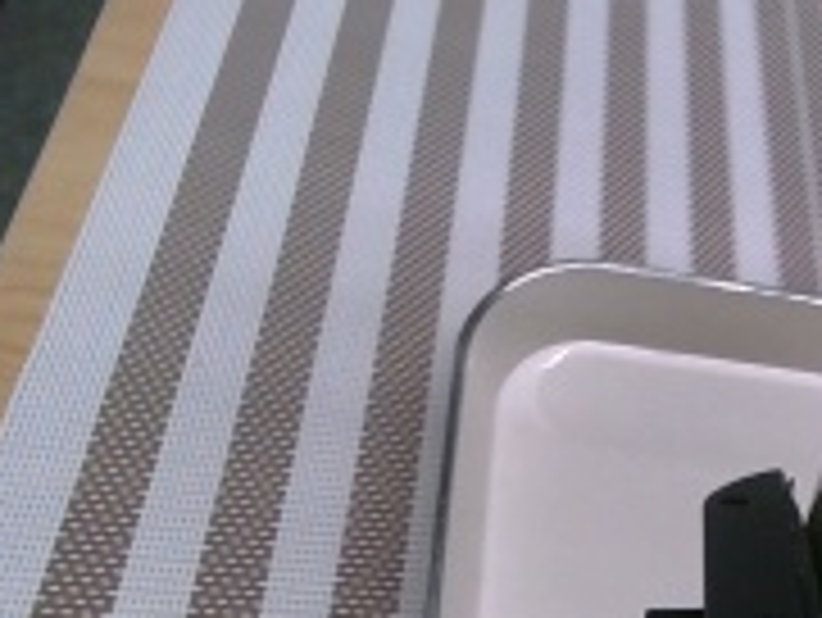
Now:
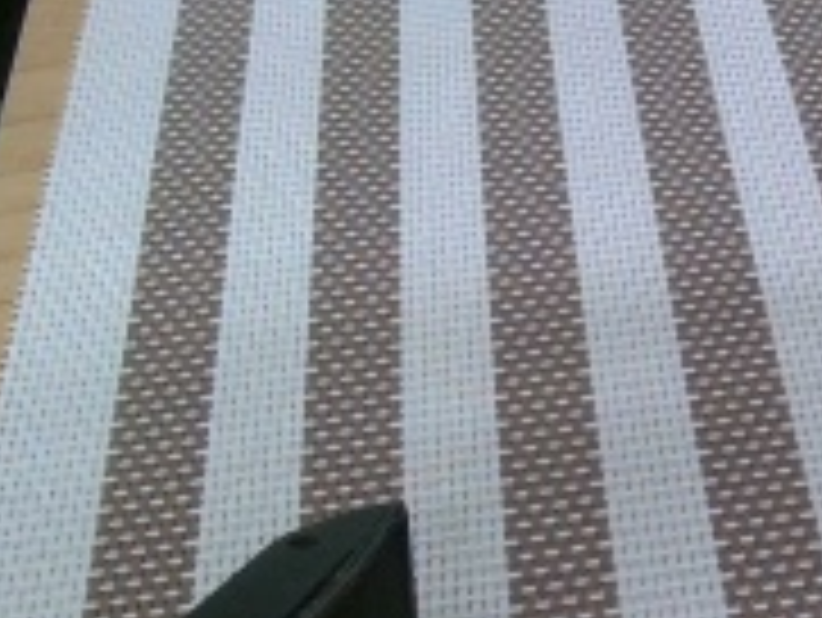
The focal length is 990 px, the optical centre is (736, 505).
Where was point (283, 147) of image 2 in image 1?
out of view
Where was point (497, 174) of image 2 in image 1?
out of view
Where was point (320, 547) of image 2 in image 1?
on the gripper
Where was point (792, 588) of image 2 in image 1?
out of view
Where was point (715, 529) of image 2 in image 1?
out of view
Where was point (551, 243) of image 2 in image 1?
out of view
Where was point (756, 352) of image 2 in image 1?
out of view
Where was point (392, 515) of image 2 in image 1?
on the gripper
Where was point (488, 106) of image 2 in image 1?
out of view
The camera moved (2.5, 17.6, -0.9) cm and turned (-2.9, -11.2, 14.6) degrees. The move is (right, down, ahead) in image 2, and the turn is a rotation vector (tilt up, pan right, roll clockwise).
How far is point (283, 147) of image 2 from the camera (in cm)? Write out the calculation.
In image 1: out of view, so can't triangulate
Depth by eye ≈ 13.8 cm
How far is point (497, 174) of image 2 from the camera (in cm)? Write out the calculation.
In image 1: out of view, so can't triangulate
Depth by eye ≈ 13.5 cm
